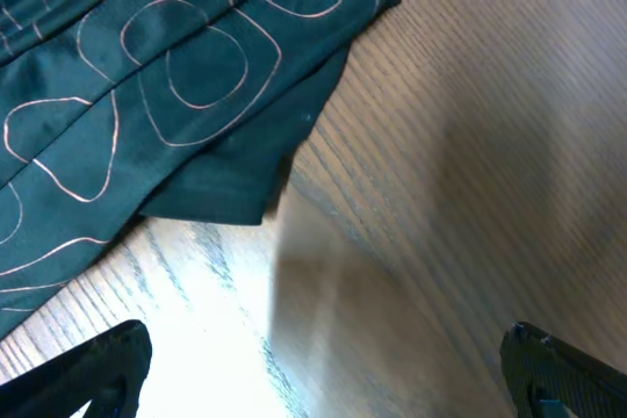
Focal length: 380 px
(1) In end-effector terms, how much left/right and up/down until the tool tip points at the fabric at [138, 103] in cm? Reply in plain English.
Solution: Adjust 7.8 cm left and 4.3 cm up.
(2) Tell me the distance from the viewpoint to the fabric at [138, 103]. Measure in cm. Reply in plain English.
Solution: The fabric at [138, 103] sits about 15.6 cm away.
